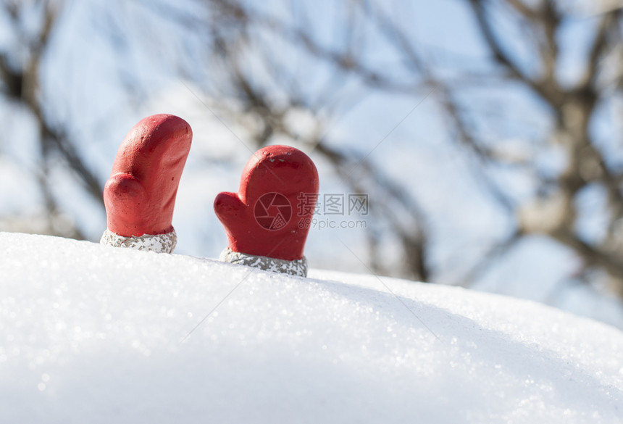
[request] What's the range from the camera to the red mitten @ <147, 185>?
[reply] Approx. 20.3 cm
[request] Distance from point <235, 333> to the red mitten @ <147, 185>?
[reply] Approx. 6.7 cm
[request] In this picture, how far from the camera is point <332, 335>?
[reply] Approx. 16.2 cm
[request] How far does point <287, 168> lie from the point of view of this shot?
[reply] Approx. 20.3 cm
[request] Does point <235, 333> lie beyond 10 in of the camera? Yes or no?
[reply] No
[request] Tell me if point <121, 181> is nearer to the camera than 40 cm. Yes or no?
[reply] Yes
